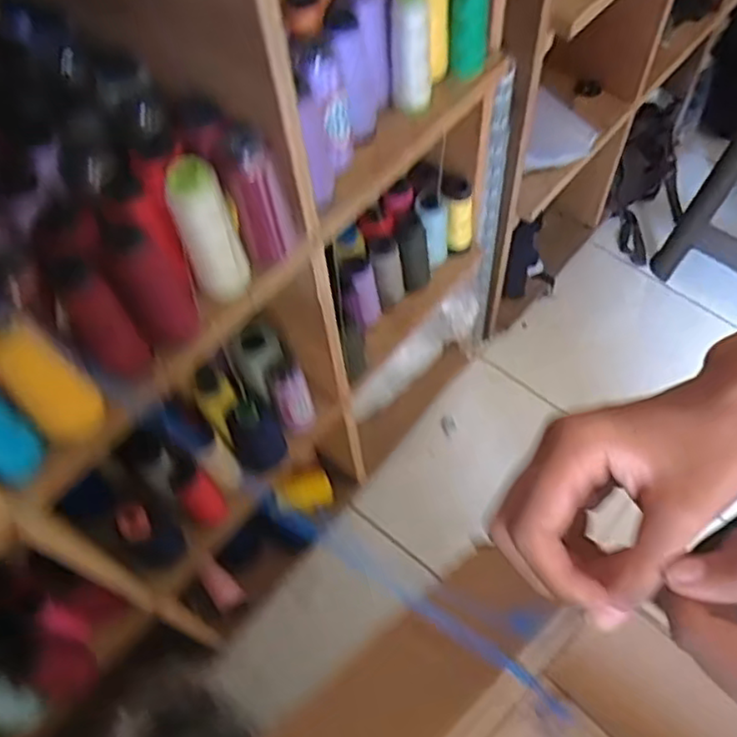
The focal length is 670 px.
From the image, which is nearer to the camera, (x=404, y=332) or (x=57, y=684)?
(x=57, y=684)

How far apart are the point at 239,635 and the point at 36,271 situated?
0.708 meters

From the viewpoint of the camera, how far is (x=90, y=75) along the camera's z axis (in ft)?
1.959

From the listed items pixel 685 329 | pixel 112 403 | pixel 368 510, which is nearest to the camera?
pixel 112 403

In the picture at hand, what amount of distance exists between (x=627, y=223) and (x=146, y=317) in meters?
1.229

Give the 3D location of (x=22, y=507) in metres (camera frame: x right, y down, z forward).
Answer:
(-0.255, 0.104, 0.509)

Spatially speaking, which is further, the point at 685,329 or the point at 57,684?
the point at 685,329

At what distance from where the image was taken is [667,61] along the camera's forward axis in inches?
48.22

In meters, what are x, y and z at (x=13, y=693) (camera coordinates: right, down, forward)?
(-0.345, 0.318, 0.654)

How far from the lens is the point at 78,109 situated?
0.592 metres

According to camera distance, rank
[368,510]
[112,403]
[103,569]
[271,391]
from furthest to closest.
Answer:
[368,510]
[271,391]
[103,569]
[112,403]

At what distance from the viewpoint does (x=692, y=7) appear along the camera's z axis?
49.25 inches

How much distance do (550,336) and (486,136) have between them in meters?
0.564

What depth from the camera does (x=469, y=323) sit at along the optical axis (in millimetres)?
1103

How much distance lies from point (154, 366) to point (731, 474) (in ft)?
1.477

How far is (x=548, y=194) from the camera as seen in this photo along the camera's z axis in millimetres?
1099

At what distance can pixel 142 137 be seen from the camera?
55.1 centimetres

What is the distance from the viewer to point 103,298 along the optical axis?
0.501m

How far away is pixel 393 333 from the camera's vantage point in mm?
936

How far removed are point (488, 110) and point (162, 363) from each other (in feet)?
1.772

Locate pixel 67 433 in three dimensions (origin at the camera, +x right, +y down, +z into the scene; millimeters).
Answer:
(-227, 51, 525)

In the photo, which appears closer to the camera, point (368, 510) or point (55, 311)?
point (55, 311)

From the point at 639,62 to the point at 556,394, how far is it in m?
0.596
